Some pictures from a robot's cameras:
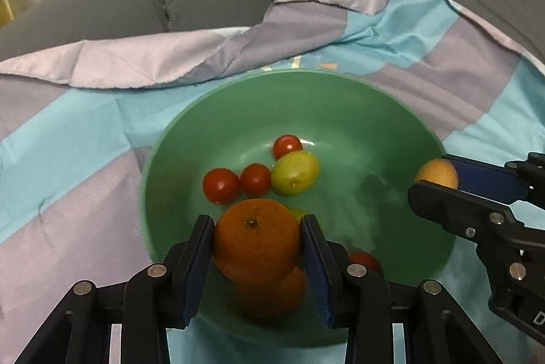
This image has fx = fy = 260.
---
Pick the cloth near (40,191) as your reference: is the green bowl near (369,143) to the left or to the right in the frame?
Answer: Right.
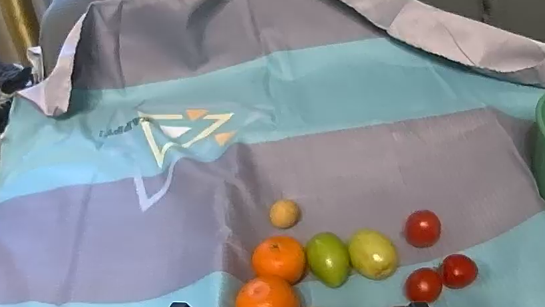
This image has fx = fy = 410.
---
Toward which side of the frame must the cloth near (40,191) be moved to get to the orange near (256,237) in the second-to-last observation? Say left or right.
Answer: Right.
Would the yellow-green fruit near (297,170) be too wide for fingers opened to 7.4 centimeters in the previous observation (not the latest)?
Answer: Nope.
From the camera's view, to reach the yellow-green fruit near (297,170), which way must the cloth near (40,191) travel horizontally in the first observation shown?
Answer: Right.
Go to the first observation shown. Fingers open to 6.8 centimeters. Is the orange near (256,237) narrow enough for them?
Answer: Yep.
